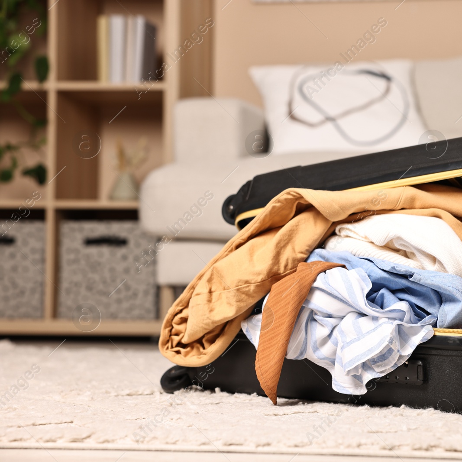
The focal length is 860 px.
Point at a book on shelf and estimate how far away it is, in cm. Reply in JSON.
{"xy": [124, 48], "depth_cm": 272.1}
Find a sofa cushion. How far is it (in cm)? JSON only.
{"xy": [339, 107], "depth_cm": 252.1}
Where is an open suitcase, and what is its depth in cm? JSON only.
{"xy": [445, 352], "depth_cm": 120.7}
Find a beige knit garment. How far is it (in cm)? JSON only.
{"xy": [431, 253], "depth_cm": 123.2}
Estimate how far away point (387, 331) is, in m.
1.19
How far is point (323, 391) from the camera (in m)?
1.30
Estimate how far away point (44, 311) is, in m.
2.44
